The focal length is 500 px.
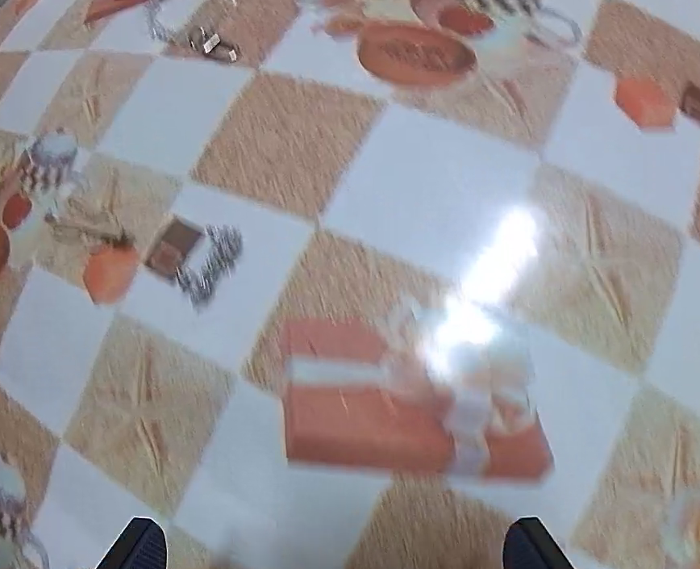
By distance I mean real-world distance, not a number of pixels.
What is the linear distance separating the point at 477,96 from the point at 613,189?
6.7cm

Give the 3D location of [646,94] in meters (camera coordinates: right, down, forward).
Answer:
(0.133, -0.095, 0.187)

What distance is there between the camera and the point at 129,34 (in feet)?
0.830

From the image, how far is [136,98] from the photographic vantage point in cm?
23.2

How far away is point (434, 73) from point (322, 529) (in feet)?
0.628

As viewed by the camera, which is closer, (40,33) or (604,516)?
(604,516)

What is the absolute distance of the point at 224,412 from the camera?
175 millimetres

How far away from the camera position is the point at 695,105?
0.182m

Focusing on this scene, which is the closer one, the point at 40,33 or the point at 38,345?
the point at 38,345

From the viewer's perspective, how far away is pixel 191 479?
16.9cm

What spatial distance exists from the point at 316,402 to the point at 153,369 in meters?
0.069

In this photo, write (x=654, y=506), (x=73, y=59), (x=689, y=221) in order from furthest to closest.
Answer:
(x=73, y=59) → (x=689, y=221) → (x=654, y=506)

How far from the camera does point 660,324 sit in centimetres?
15.8

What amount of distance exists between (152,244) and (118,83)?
113 millimetres

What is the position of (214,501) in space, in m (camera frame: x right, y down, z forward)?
(-0.050, 0.079, 0.165)

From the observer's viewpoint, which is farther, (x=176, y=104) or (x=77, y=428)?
(x=176, y=104)

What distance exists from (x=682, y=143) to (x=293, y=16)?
19.2 centimetres

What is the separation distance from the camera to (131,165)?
21.8 centimetres

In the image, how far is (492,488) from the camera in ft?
0.499

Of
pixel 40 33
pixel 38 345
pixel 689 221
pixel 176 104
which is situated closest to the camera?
pixel 689 221

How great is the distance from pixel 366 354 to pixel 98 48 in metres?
0.253

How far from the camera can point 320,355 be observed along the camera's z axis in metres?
0.175

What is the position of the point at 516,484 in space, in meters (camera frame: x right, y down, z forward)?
(0.057, 0.065, 0.151)
